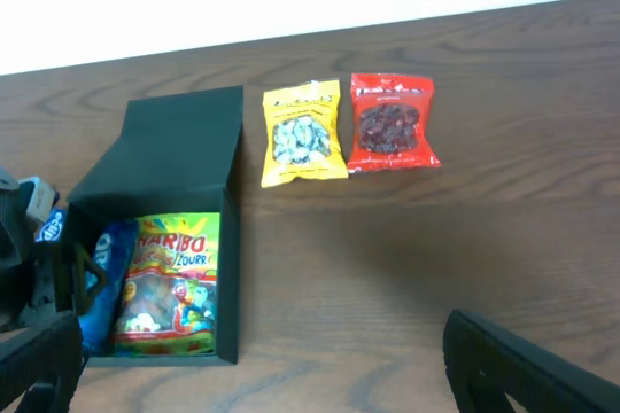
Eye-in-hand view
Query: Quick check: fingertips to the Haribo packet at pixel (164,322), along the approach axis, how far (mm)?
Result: 250
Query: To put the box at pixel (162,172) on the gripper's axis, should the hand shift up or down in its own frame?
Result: down
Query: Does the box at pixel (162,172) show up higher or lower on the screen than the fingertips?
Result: higher
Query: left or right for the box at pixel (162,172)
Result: left
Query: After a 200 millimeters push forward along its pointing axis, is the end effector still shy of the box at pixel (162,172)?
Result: yes
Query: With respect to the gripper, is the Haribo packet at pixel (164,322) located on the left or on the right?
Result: left
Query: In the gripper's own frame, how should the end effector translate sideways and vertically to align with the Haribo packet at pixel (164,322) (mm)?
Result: 105 to the left; 222 down
